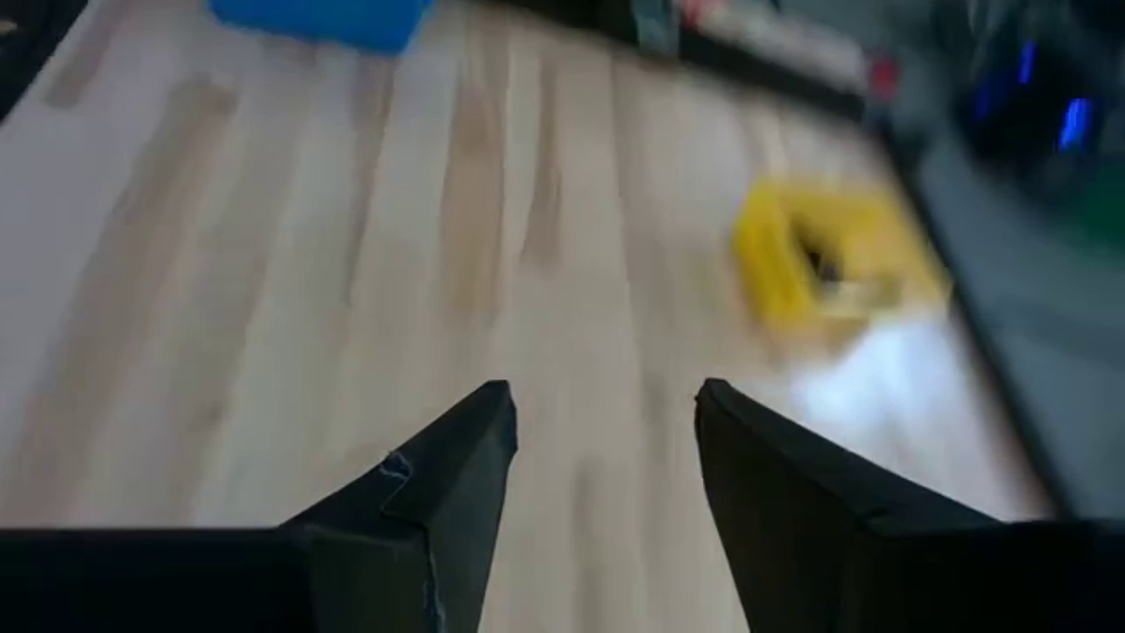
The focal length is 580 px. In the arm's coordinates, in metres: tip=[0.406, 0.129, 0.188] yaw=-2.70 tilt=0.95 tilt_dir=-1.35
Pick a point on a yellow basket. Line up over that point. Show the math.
Yellow basket: pixel (837, 262)
Going straight down, the gripper lands at: (460, 567)
Offset right in the picture ≈ 0.292 m
Offset up in the picture ≈ 0.248 m
Picture right, in the arm's axes = (cos(yaw), sin(yaw)) = (cos(-2.70), sin(-2.70)) = (-0.904, -0.427)
Picture up, in the arm's axes = (-sin(yaw), cos(yaw)) = (0.427, -0.904)
Move = offset right × picture right + offset up × picture up = 0.292 × (-0.904, -0.427) + 0.248 × (0.427, -0.904) = (-0.158, -0.349) m
Goal = tip + move = (0.406, 0.129) + (-0.158, -0.349) = (0.248, -0.220) m
Distance to move = √((-0.158)² + (-0.349)²) = 0.383 m
Lined up to begin with (within 0.02 m)? 0.383 ≥ 0.02, so no
